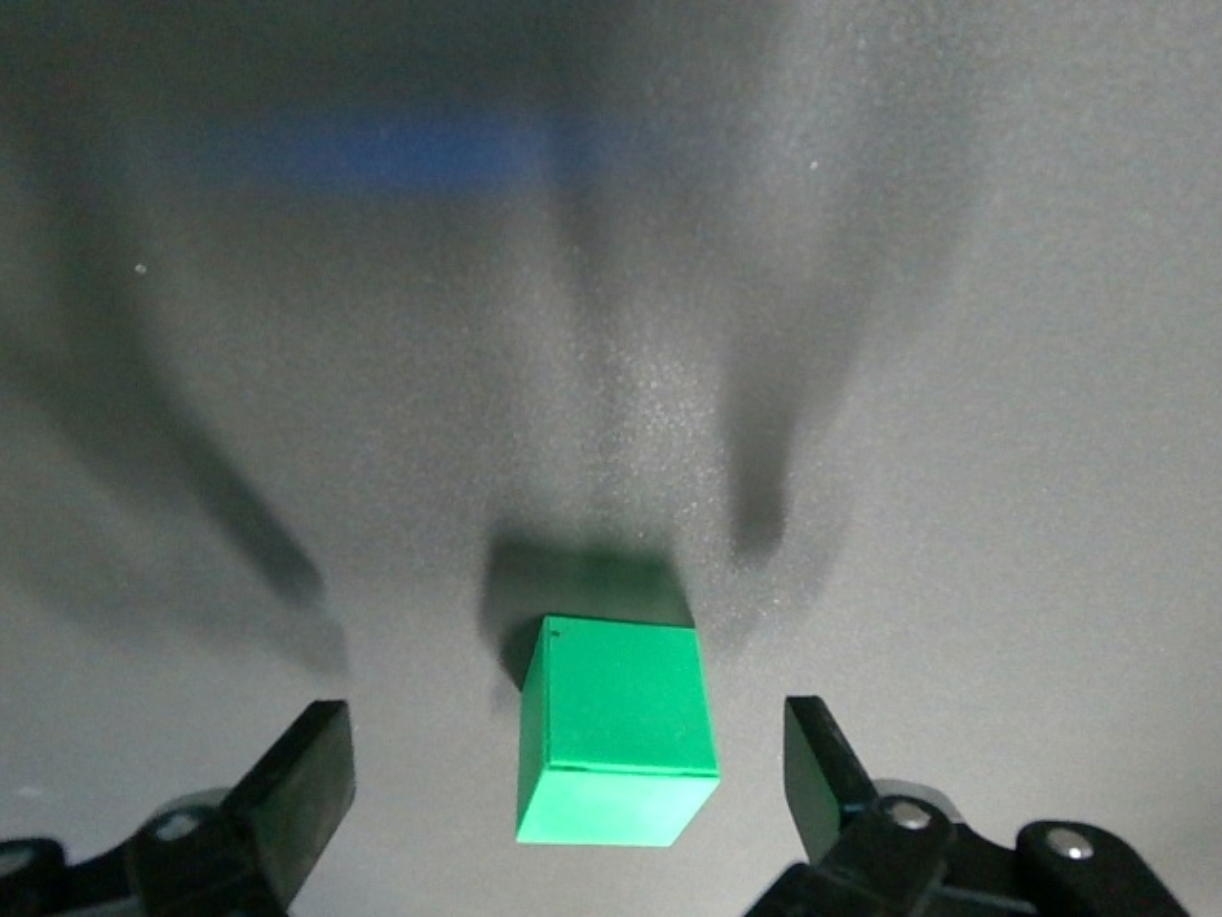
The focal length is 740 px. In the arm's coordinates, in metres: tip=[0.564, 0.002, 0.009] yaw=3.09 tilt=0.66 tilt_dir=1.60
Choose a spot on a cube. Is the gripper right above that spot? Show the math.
Cube: at (615, 726)
Going straight down, the gripper lands at: (570, 746)
Offset right in the image ≈ 0.011 m
Offset up in the image ≈ 0.026 m
Image right, in the arm's axes = (cos(yaw), sin(yaw)) = (cos(3.09), sin(3.09)) = (-0.999, 0.052)
Image up, in the arm's axes = (-sin(yaw), cos(yaw)) = (-0.052, -0.999)
Move = offset right · image right + offset up · image up = 0.011 · (-0.999, 0.052) + 0.026 · (-0.052, -0.999) = (-0.012, -0.025) m
Goal = tip + move = (0.564, 0.002) + (-0.012, -0.025) = (0.552, -0.023) m
Distance to move = √((-0.012)² + (-0.025)²) = 0.028 m
Lined up (within 0.02 m)? 0.028 ≥ 0.02, so no
